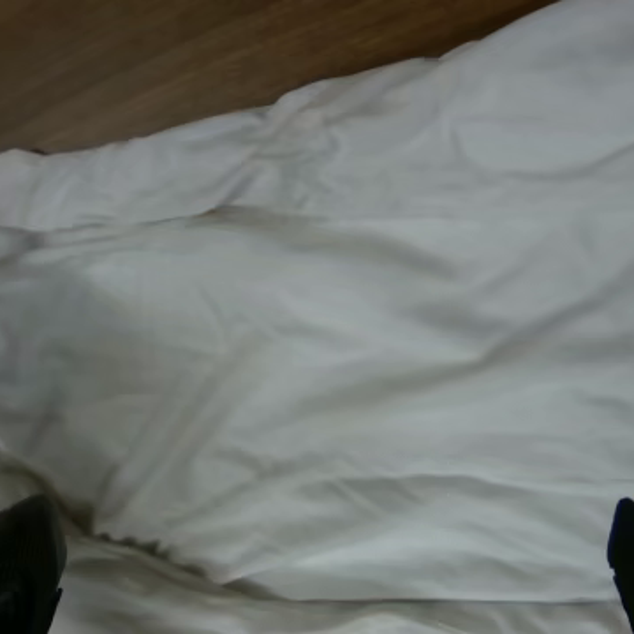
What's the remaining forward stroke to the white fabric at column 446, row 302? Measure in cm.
13.8
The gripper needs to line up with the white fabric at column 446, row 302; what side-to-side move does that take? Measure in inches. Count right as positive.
1.5
